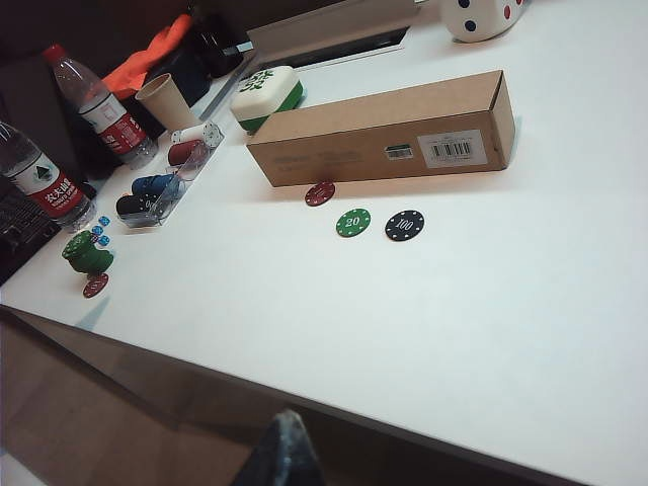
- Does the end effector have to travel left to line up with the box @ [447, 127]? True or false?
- False.
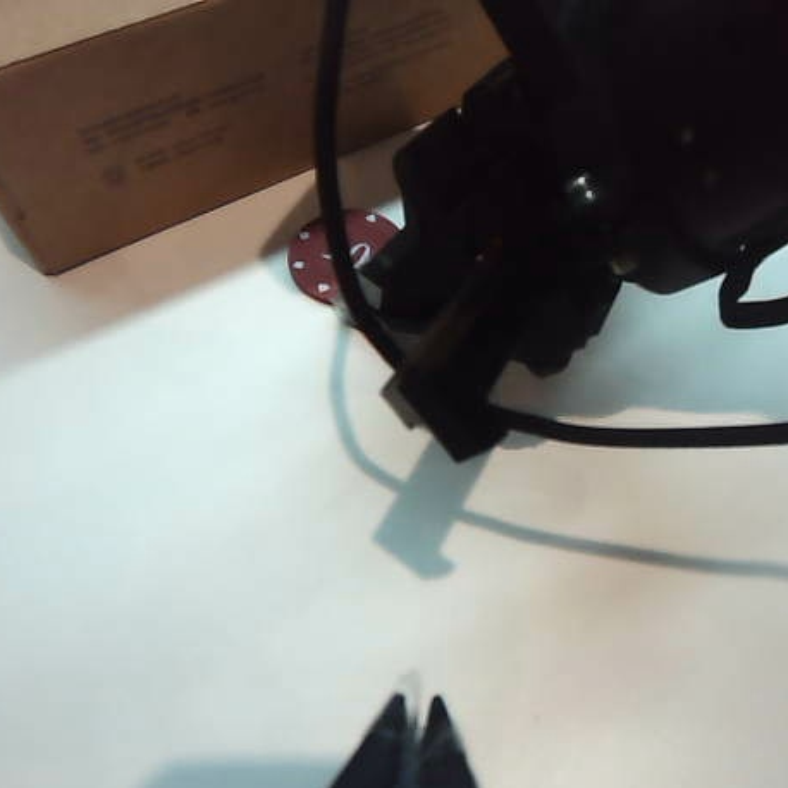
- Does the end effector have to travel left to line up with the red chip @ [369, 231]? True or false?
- True.
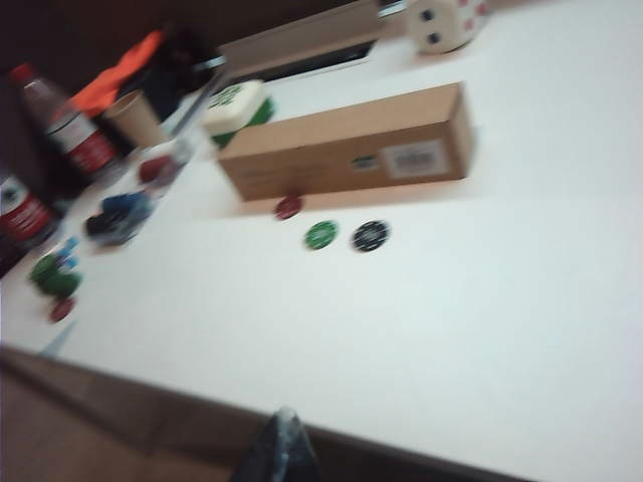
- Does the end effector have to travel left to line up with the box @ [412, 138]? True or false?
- False.
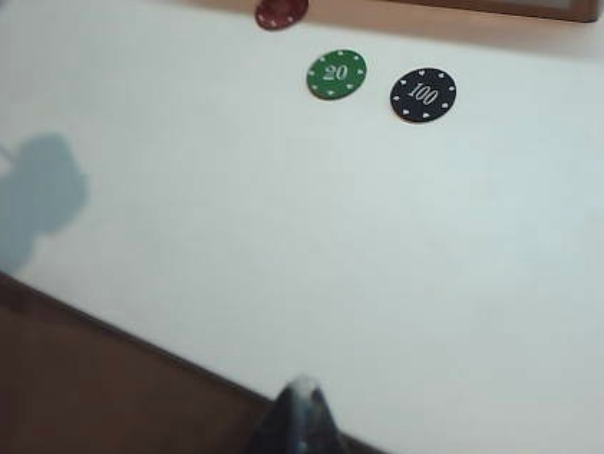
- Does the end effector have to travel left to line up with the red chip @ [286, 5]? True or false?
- True.
